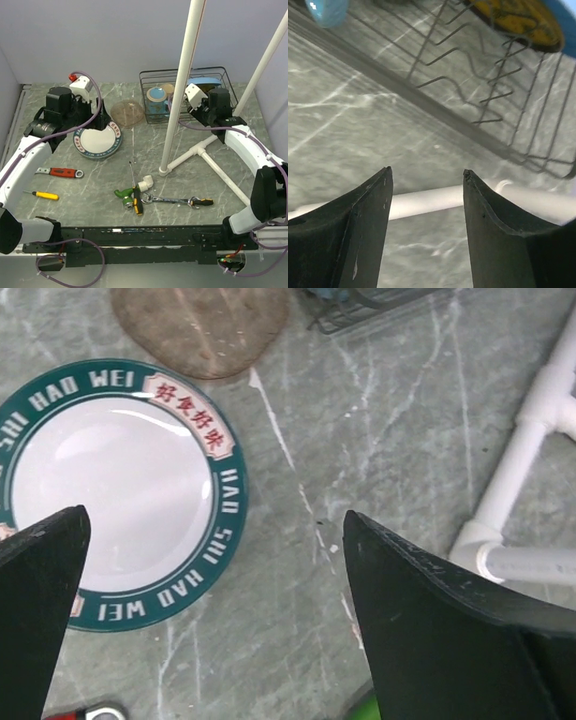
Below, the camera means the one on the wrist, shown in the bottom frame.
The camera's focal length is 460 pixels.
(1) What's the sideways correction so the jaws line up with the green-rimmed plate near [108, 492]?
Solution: Left 9.1 cm.
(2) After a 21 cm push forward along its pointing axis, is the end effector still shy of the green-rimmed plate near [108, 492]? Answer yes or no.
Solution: No.
